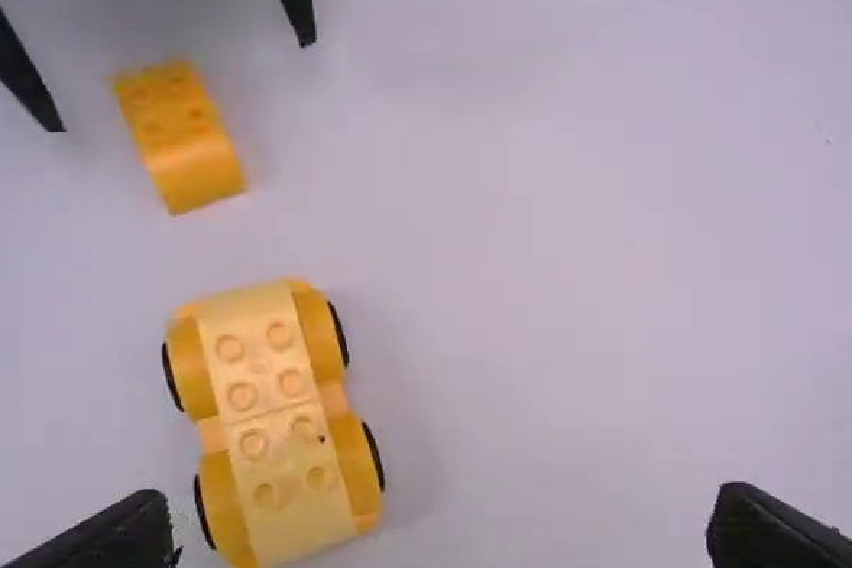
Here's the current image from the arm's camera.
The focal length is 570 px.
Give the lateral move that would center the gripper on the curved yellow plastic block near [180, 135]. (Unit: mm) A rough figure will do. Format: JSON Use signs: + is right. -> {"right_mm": -99}
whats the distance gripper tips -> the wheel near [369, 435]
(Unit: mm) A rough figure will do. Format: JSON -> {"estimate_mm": 112}
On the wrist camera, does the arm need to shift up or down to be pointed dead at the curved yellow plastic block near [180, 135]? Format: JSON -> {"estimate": "up"}
